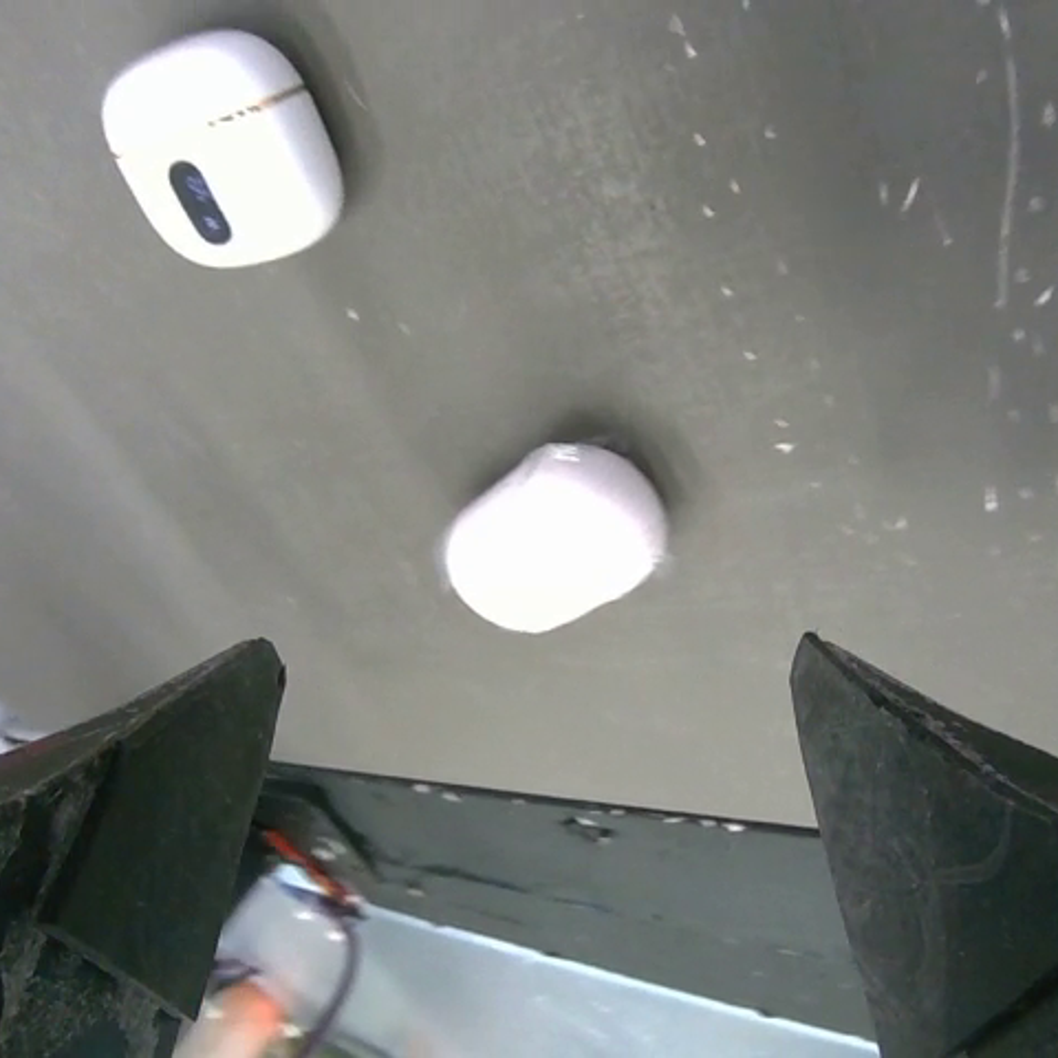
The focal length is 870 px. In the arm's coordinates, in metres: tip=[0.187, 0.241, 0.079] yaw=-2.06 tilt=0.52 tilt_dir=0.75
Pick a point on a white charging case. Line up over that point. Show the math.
White charging case: at (217, 137)
Going straight down, the gripper lands at: (685, 449)
Gap right in the picture: about -0.096 m
Gap up in the picture: about 0.060 m
Picture right, in the arm's axes = (cos(yaw), sin(yaw)) = (cos(-2.06), sin(-2.06)) = (-0.470, -0.883)
Picture up, in the arm's axes = (-sin(yaw), cos(yaw)) = (0.883, -0.470)
Move = gap right * picture right + gap up * picture up = -0.096 * (-0.470, -0.883) + 0.060 * (0.883, -0.470) = (0.098, 0.057) m
Target = tip + move = (0.187, 0.241) + (0.098, 0.057) = (0.285, 0.298) m
Length of the move = sqrt(0.098^2 + 0.057^2) = 0.113 m
Lined up already (within 0.02 m)? 0.113 >= 0.02, so no
